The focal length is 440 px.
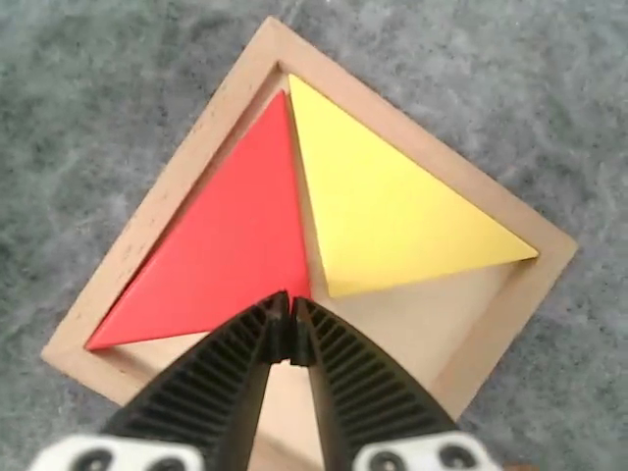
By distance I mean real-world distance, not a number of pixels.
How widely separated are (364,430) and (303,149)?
0.08 m

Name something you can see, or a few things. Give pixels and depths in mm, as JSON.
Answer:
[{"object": "square wooden tray", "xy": [147, 220], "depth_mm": 132}, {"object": "red triangle", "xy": [231, 246], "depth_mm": 132}, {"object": "yellow triangle", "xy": [379, 210], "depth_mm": 136}]

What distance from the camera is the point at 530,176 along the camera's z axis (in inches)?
5.79

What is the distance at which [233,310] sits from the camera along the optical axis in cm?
13.3

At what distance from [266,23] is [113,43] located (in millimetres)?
47

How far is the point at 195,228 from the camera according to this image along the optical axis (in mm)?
131

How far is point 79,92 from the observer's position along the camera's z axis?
134 mm

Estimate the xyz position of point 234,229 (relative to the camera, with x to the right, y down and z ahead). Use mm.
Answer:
(-23, 0, 132)

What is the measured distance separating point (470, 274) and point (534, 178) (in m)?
0.04

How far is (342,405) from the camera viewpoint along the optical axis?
87mm

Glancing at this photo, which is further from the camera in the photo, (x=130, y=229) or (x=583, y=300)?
(x=583, y=300)

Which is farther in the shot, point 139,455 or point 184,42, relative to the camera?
point 184,42

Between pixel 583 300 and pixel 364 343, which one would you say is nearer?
pixel 364 343

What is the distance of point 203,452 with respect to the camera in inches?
2.95

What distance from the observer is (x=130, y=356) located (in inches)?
5.42

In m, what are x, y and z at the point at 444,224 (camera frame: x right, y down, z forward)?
(0.042, -0.002, 0.138)

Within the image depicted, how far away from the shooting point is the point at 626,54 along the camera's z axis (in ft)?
0.47

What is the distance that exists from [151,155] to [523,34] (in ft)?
0.40
